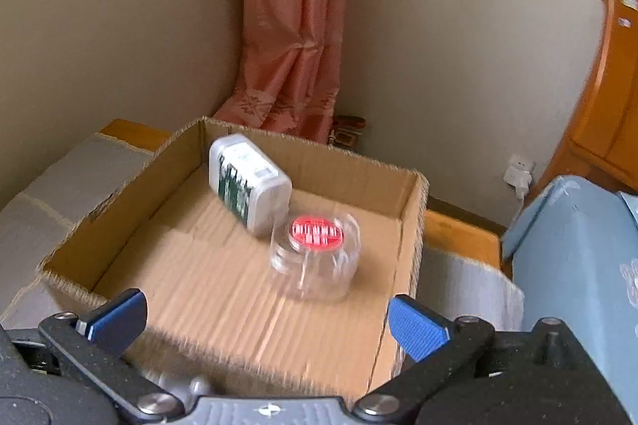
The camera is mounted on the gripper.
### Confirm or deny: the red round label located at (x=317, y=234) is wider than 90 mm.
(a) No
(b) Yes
a

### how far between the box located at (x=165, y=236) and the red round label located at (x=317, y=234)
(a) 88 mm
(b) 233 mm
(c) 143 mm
c

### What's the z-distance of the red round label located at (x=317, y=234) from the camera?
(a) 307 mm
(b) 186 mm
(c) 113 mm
a

